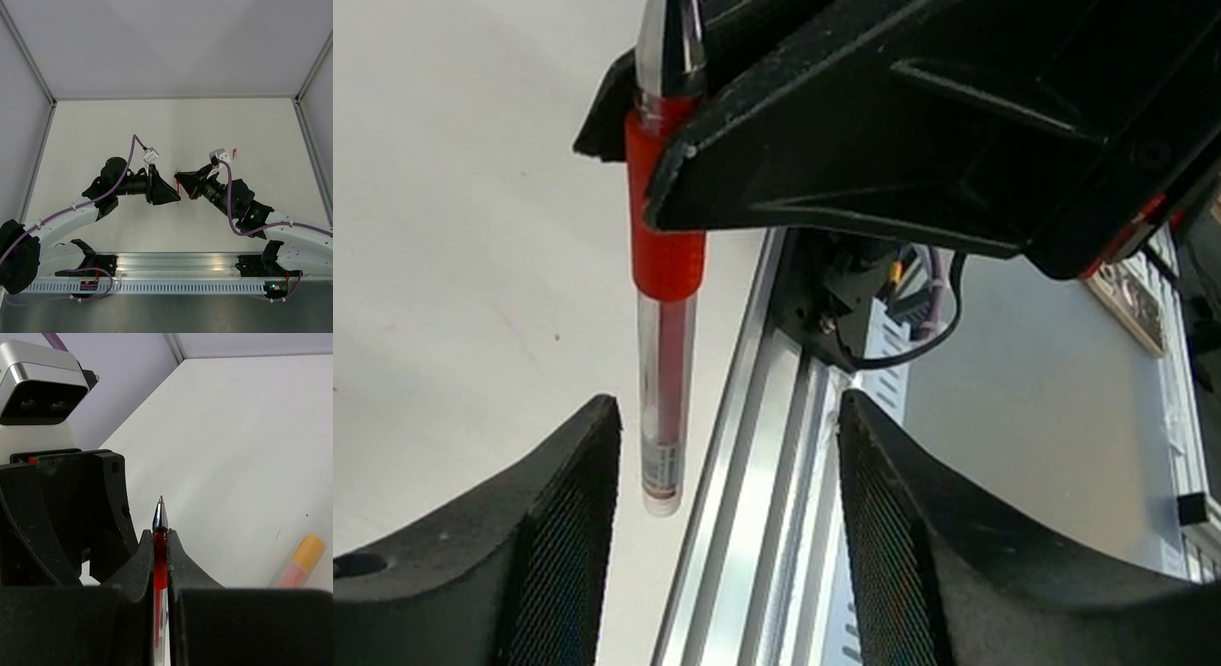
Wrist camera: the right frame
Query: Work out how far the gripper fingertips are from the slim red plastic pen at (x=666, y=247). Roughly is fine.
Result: 49 mm
